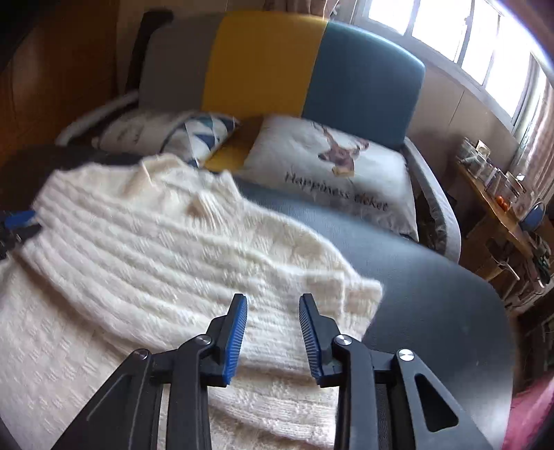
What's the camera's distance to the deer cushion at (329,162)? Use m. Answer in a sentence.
Seen from the camera, the deer cushion at (329,162) lies at a depth of 0.505 m.
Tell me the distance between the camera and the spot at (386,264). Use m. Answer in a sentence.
Relative to the camera, the spot at (386,264) sits at a depth of 0.232 m.
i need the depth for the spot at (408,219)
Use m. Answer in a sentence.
The depth at the spot at (408,219) is 0.494 m.
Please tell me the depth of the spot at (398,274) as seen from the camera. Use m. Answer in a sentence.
The distance between the camera and the spot at (398,274) comes out to 0.226 m.
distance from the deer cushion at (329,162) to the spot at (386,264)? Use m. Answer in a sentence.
Taking depth into account, the deer cushion at (329,162) and the spot at (386,264) are 0.355 m apart.
